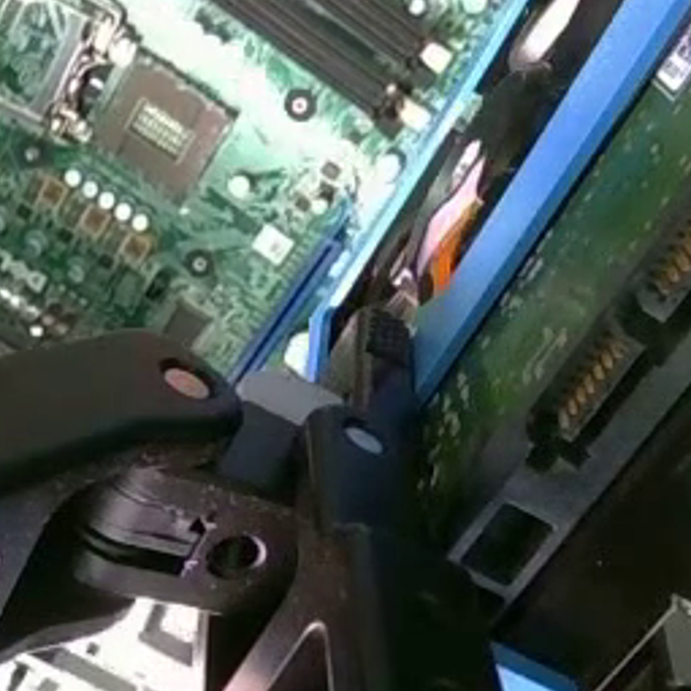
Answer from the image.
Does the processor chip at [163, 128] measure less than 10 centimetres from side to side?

Yes.

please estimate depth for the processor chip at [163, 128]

40 centimetres.

